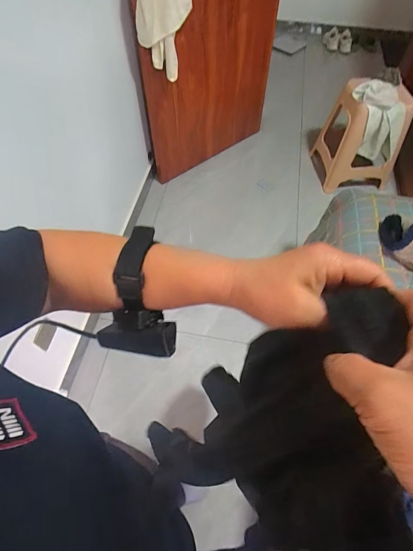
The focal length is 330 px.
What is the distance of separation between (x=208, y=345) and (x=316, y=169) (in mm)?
1224

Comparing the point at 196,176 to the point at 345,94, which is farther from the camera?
the point at 196,176

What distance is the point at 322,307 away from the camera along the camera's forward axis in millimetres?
228

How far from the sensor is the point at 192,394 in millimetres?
1246

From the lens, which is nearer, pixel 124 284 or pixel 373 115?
pixel 124 284

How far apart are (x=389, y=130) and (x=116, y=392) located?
1.622 meters

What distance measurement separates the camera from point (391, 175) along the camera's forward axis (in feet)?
5.684

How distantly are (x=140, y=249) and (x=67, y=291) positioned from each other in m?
0.084

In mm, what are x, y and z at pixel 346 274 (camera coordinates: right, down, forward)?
(98, -1, 229)

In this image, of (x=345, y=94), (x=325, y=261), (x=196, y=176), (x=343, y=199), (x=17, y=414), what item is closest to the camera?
(x=17, y=414)

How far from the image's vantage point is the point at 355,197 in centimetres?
108.2

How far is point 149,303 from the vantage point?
0.294 metres

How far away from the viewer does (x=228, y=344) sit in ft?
4.409

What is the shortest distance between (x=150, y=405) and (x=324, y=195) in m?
1.406

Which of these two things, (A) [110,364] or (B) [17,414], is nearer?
(B) [17,414]

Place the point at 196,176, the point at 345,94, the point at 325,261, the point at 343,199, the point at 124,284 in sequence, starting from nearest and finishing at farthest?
the point at 325,261 → the point at 124,284 → the point at 343,199 → the point at 345,94 → the point at 196,176

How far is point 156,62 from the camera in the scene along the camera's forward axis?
134.1cm

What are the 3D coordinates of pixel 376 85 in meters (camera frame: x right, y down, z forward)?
(0.730, -0.813, 1.416)

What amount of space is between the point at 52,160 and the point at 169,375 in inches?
35.88

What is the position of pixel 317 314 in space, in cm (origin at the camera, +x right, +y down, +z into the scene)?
(7.7, 2.7, 22.8)

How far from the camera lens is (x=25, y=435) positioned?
0.192m

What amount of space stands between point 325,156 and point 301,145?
0.701ft

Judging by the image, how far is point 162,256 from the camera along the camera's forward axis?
28.2 cm
